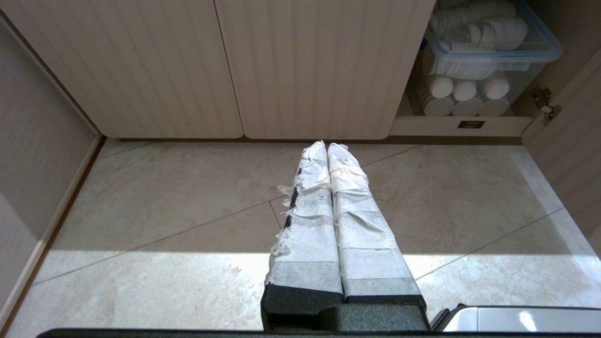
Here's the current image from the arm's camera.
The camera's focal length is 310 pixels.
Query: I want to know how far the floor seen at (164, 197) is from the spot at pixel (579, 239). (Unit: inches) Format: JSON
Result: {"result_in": 44.1}
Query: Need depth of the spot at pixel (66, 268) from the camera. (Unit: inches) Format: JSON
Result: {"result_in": 29.5}
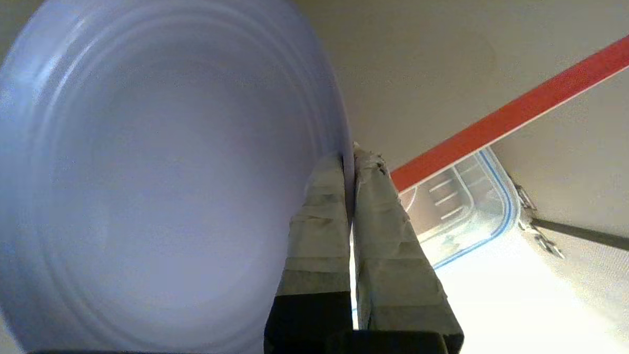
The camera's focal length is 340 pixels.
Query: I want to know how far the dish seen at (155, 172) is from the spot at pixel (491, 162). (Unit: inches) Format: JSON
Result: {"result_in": 11.3}
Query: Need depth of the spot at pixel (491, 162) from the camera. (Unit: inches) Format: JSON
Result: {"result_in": 12.5}
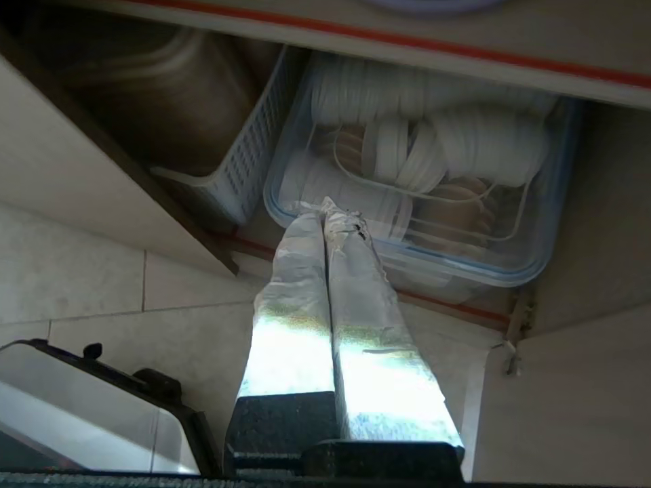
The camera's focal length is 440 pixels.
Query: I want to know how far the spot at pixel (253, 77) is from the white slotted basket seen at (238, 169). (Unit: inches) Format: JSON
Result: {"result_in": 4.8}
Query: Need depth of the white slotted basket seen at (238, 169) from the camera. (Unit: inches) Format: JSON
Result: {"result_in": 23.2}
